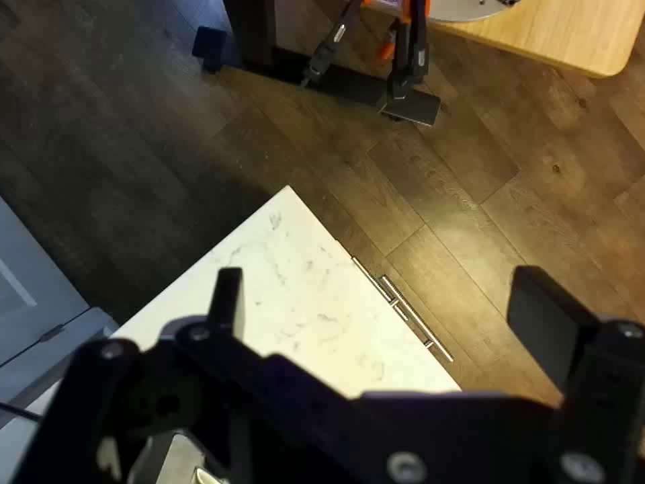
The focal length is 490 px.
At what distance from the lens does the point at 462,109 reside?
1401 millimetres

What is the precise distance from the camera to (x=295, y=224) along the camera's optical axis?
61.0cm

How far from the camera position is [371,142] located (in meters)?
1.401

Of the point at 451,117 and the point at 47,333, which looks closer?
the point at 47,333

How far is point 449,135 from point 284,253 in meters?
0.943

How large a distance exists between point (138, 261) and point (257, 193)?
405mm

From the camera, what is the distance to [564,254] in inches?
56.02

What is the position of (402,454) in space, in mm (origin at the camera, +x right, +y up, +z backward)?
(12, -31, -72)

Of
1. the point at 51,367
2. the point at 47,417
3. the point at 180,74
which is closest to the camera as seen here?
the point at 47,417

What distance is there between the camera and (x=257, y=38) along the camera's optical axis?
111.3 cm

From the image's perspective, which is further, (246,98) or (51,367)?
(246,98)

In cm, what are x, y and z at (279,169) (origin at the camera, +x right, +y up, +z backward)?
(-12.4, 20.7, -140.6)

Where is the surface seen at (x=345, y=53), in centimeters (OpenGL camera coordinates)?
(6.1, 52.6, -138.3)

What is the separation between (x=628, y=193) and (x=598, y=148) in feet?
0.491

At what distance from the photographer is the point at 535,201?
55.68 inches

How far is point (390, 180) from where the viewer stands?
4.603 ft

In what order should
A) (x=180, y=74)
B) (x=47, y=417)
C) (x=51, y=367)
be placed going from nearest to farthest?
(x=47, y=417) → (x=51, y=367) → (x=180, y=74)

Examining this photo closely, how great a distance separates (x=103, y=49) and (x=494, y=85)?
1113 mm

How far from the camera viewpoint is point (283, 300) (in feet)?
1.990

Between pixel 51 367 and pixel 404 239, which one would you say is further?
pixel 404 239

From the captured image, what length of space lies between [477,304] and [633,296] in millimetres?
433

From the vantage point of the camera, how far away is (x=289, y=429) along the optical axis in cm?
8.0

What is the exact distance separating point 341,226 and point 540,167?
0.572 meters
